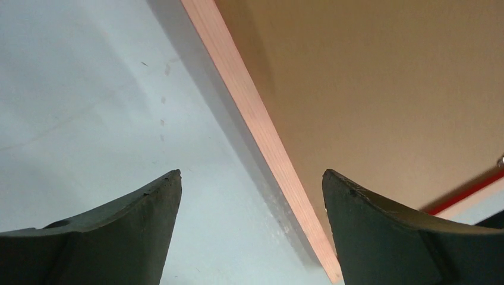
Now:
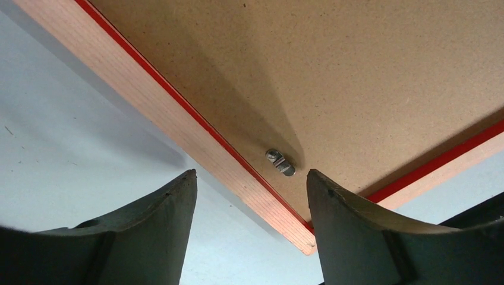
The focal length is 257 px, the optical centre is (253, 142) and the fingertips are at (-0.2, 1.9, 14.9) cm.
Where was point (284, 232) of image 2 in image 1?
[324, 263]
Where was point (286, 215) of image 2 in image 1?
[329, 250]
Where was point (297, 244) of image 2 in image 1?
[328, 272]
